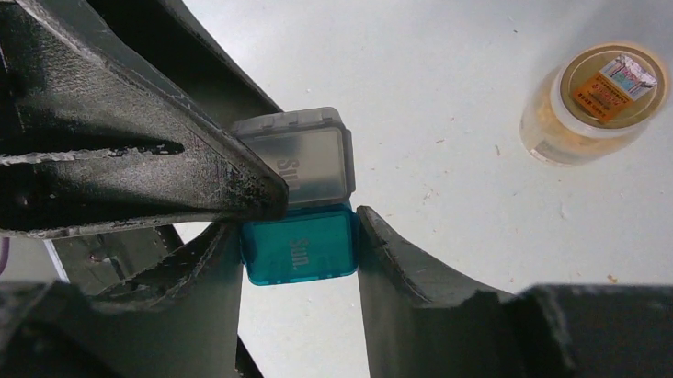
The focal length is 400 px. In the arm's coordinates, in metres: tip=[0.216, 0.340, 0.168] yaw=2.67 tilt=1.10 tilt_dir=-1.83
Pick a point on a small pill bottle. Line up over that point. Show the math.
Small pill bottle: at (599, 97)
Spot straight below the gripper: (302, 213)
Error right in the picture ≈ 0.112 m
Error up in the picture ≈ 0.048 m
Picture right, in the arm's axes = (cos(yaw), sin(yaw)) = (cos(2.67), sin(2.67)) = (-0.891, 0.454)
Picture up, in the arm's axes = (-sin(yaw), cos(yaw)) = (-0.454, -0.891)
Move = error right × picture right + error up × picture up = 0.112 × (-0.891, 0.454) + 0.048 × (-0.454, -0.891) = (-0.122, 0.008) m
Goal = tip + move = (0.216, 0.340) + (-0.122, 0.008) = (0.094, 0.348) m
Distance to move = √((-0.122)² + 0.008²) = 0.122 m
Lined up before moving (within 0.02 m)? 0.122 ≥ 0.02, so no
